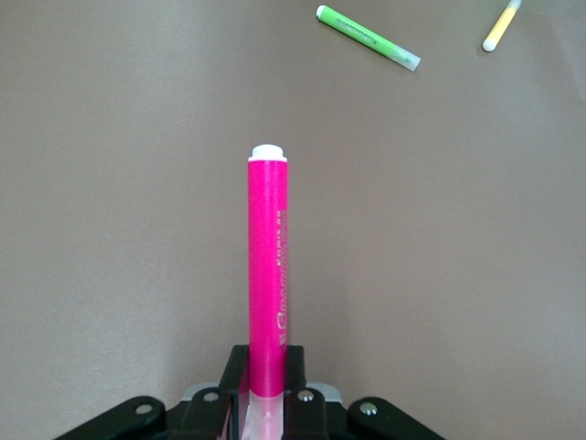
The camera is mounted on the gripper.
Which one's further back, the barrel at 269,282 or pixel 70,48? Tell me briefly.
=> Pixel 70,48, by depth.
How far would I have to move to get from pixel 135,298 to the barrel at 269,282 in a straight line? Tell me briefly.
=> Approximately 16.3 centimetres.
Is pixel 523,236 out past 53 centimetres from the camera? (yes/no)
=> No.
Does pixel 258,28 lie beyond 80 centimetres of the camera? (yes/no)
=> No.
